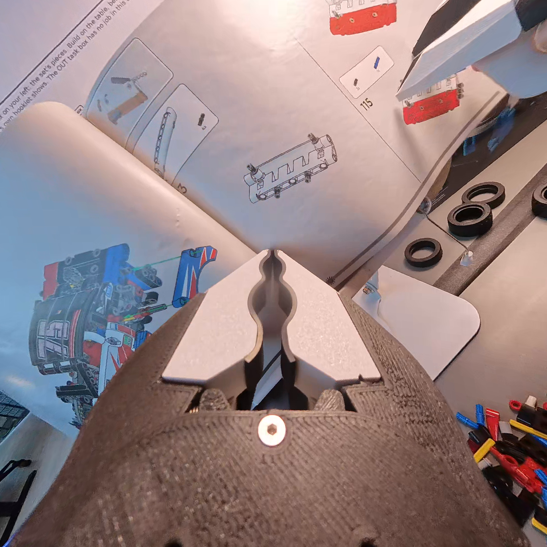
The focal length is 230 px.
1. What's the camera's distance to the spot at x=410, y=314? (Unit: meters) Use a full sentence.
The depth of the spot at x=410, y=314 is 0.282 meters.
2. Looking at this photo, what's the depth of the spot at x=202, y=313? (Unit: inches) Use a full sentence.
The spot at x=202, y=313 is at a depth of 3.4 inches.
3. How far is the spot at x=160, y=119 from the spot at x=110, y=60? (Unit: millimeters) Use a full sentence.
Measured point to point, the spot at x=160, y=119 and the spot at x=110, y=60 are 42 millimeters apart.
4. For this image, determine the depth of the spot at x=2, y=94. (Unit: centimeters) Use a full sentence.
From where the picture was taken, the spot at x=2, y=94 is about 14.2 centimeters away.
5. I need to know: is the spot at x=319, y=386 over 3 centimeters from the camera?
yes
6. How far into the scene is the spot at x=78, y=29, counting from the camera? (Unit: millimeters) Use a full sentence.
From the lens, the spot at x=78, y=29 is about 144 millimeters away.
